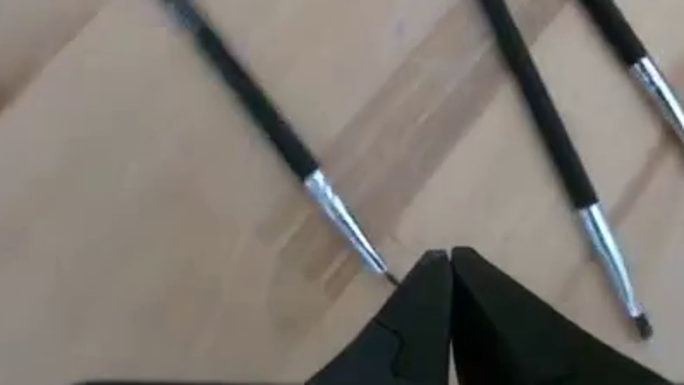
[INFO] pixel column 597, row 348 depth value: 6.4 cm
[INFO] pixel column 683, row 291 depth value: 14.0 cm
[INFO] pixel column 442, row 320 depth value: 7.2 cm
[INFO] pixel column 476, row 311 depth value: 7.8 cm
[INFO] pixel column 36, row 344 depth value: 13.6 cm
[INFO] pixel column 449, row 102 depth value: 14.5 cm
